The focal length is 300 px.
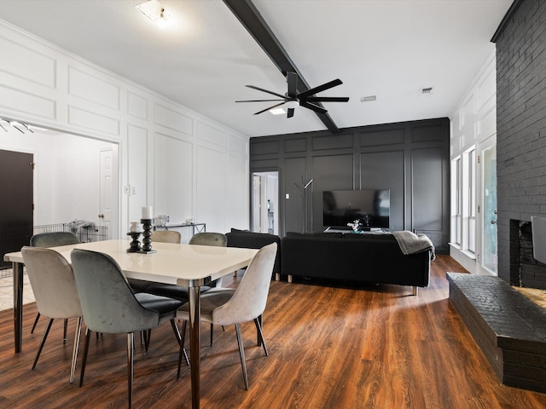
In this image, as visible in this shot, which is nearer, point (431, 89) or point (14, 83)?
point (14, 83)

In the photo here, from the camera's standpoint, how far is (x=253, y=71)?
412 cm

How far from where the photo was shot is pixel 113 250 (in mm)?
2406

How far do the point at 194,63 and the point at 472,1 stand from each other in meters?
3.10

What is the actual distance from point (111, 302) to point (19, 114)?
113 inches

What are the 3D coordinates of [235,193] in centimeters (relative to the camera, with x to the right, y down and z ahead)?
(-96, -27, 757)

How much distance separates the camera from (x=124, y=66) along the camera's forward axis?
158 inches

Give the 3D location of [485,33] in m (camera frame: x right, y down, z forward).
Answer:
(2.33, -1.88, 3.27)

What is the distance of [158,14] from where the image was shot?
9.27 ft

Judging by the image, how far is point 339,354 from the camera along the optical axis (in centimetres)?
223

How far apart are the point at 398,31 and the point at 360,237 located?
2395 mm

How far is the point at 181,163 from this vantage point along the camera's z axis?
5.67m

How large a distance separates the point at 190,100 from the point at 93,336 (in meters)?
4.08

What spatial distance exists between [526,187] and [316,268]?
7.78 ft

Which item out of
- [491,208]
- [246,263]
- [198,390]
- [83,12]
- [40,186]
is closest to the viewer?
[198,390]

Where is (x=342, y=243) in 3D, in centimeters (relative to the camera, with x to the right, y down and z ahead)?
(90, 50, 384)

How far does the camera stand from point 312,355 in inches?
87.4

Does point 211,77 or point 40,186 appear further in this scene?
point 40,186

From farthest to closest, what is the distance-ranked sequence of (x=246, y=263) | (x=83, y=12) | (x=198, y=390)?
(x=83, y=12) > (x=246, y=263) > (x=198, y=390)

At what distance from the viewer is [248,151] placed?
828 centimetres

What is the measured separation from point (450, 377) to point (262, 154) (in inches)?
272

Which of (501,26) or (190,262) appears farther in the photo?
(501,26)

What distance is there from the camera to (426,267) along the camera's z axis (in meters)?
3.56
